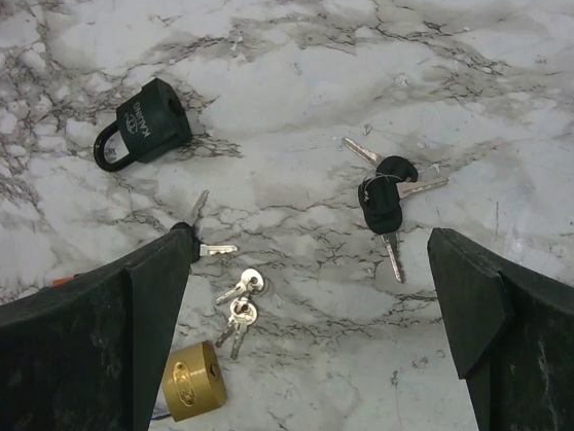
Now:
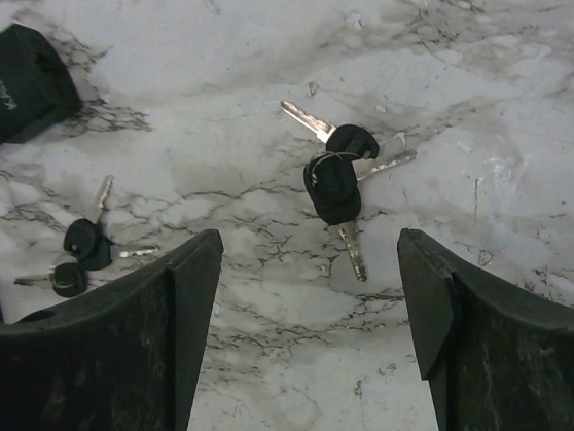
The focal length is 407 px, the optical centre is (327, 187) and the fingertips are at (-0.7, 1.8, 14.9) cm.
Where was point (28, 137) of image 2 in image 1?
[151, 159]
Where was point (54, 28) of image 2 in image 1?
[179, 82]
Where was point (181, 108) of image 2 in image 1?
[266, 141]
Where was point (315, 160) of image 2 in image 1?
[367, 180]
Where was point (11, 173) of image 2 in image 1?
[133, 186]
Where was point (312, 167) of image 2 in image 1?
[364, 185]
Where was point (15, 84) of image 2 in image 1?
[153, 118]
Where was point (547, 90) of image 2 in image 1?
[554, 133]
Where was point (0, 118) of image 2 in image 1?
[136, 143]
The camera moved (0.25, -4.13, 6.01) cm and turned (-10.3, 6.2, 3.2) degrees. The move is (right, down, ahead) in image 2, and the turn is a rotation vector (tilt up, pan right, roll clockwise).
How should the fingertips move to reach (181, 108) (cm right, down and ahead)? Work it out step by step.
Match in image 1: (266, 141)
Lens distortion: small
Corrected for the turn = (266, 141) rotated by (10.3, -6.2, -3.2) degrees = (212, 68)
Shift in y = 68 - 108 = -40 px
Pixels from centre = 68 - 187 = -119 px
Depth = (focal length * move down - pixels from centre * move ahead) / shift = (407 * (-4.13) - (-119) * 6.01) / (-40) = (-1680.91 - (-715.19)) / (-40) = -965.72 / (-40) = 24.1 cm
Right of the camera = (x - centre x) * depth / focal length = (181 - 327) * 24.1 / 407 = -8.6 cm
Down from the camera = (y - centre y) * depth / focal length = (108 - 187) * 24.1 / 407 = -4.7 cm
Offset = (right, down, depth) - fingertips = (-8.6, -4.7, 24.1) - (-0.7, 1.8, 14.9) = (-7.9, -6.5, 9.2) cm
Is that point where the fingertips would close? no
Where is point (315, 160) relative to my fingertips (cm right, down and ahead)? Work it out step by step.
Match in image 1: (367, 180)
Lens distortion: small
Corrected for the turn = (367, 180) rotated by (10.3, -6.2, -3.2) degrees = (321, 105)
Shift in y = 105 - 160 = -55 px
Pixels from centre = 105 - 187 = -82 px
Depth = (focal length * move down - pixels from centre * move ahead) / shift = (407 * (-4.13) - (-82) * 6.01) / (-55) = (-1680.91 - (-492.82)) / (-55) = -1188.09 / (-55) = 21.6 cm
Right of the camera = (x - centre x) * depth / focal length = (315 - 327) * 21.6 / 407 = -0.6 cm
Down from the camera = (y - centre y) * depth / focal length = (160 - 187) * 21.6 / 407 = -1.4 cm
Offset = (right, down, depth) - fingertips = (-0.6, -1.4, 21.6) - (-0.7, 1.8, 14.9) = (0.1, -3.2, 6.7) cm
Is that point where the fingertips would close? no
